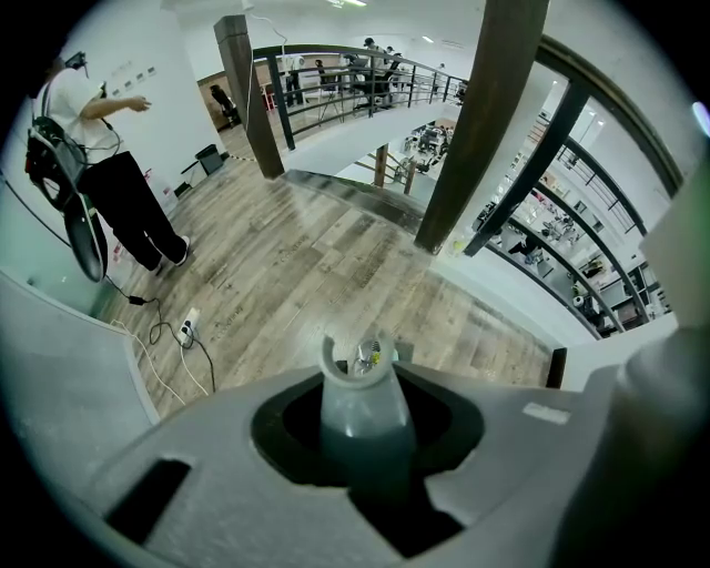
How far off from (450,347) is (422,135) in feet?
23.093

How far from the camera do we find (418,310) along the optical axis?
2.586 ft

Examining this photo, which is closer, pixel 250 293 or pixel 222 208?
pixel 250 293

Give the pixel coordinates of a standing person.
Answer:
(122,188)

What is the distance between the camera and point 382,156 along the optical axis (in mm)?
2652

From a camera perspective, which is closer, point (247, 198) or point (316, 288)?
point (316, 288)

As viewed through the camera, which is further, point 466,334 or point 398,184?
point 398,184

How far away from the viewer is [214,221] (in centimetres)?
108.8

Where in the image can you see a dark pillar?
(478, 122)

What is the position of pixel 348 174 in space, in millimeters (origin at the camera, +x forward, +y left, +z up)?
(2348, 167, 1651)

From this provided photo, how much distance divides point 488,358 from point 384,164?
3.389 metres

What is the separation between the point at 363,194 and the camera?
1155 mm

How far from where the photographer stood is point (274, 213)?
42.67 inches

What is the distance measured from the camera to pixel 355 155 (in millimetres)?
2004

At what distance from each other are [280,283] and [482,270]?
107.9 centimetres

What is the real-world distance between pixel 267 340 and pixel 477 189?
1.239 metres

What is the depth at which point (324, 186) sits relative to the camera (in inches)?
47.39

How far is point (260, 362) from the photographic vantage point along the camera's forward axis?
674 millimetres

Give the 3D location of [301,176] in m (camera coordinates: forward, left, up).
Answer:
(1.284, 0.510, 0.909)
